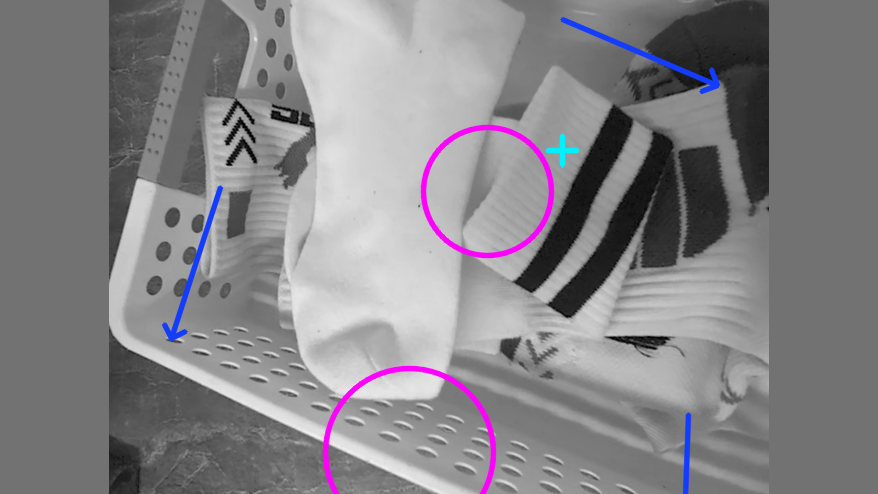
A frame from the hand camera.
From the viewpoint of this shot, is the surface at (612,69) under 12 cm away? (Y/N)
N.

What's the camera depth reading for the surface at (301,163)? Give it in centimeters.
26.2 cm.

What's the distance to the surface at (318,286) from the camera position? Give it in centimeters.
20.3 cm.

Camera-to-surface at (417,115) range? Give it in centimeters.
20.0 cm.

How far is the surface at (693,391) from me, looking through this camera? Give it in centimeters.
20.3 cm.

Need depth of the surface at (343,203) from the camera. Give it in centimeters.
20.7 cm.

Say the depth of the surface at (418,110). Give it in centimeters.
20.0 cm.

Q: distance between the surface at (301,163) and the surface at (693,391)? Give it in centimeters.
19.8 cm.

